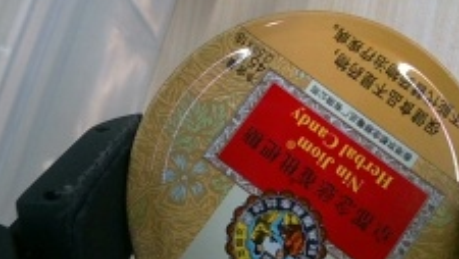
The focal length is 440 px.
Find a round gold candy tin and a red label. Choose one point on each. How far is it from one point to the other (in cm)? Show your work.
Round gold candy tin: pixel (315, 186), depth ≈ 7.9 cm
Red label: pixel (290, 151), depth ≈ 7.9 cm
Difference in the image plane ≈ 0.7 cm
Depth difference = 7.9 − 7.9 = 0.0 cm
Distance = √(difference in the image plane² + depth difference²) = √(0.7² + 0.0²) = 0.7 cm
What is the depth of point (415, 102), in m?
0.080
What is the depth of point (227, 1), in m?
0.214
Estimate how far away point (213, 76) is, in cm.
8.1
